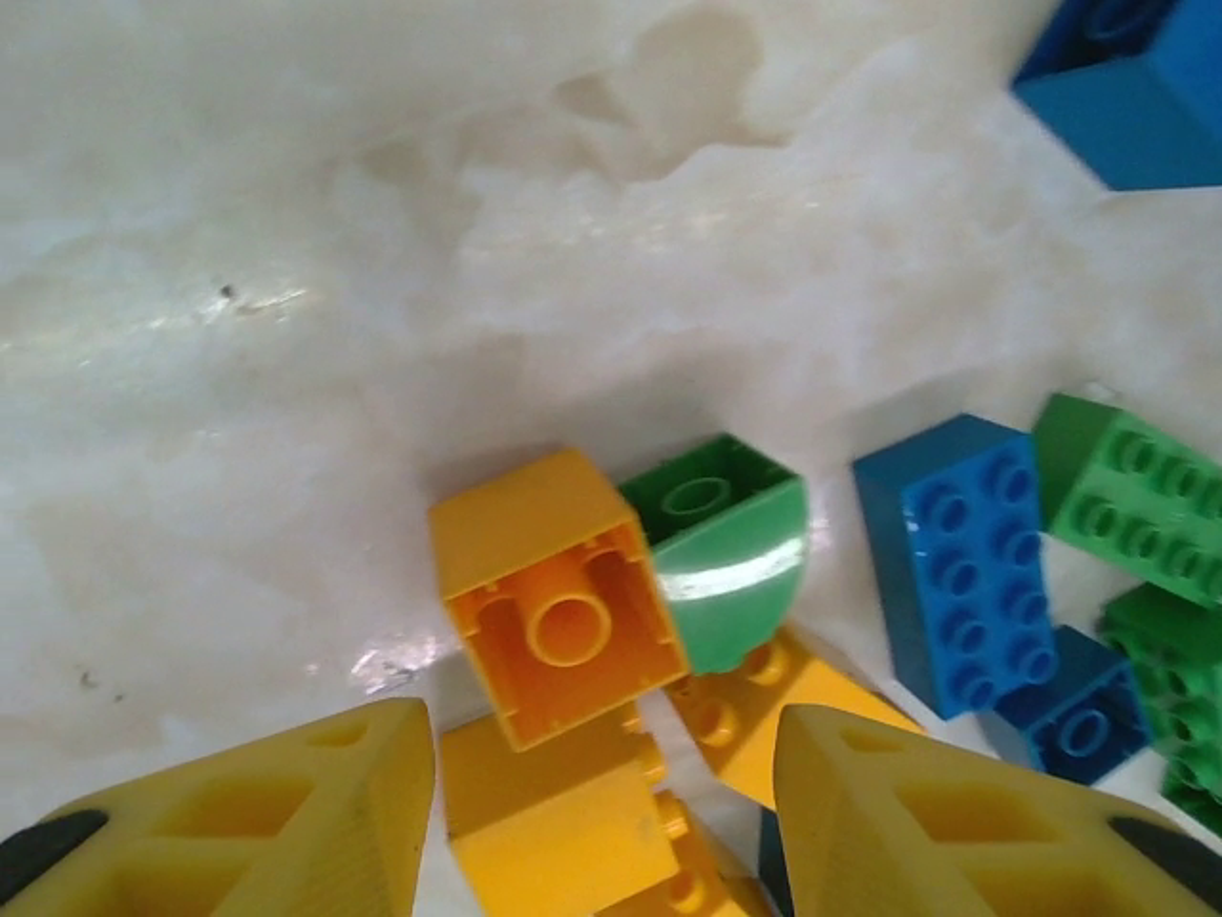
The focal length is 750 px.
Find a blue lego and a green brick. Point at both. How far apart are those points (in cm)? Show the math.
Blue lego: pixel (948, 495), depth ≈ 15.4 cm
Green brick: pixel (1131, 495), depth ≈ 17.0 cm
Offset across the image ≈ 5.0 cm
Depth offset = 17.0 − 15.4 = 1.6 cm
Distance = √(offset across the image² + depth offset²) = √(5.0² + 1.6²) = 5.2 cm
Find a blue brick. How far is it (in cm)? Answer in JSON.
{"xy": [1075, 726], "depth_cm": 19.3}
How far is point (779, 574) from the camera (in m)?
0.137
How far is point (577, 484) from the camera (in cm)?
13.2
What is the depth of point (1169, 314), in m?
0.183
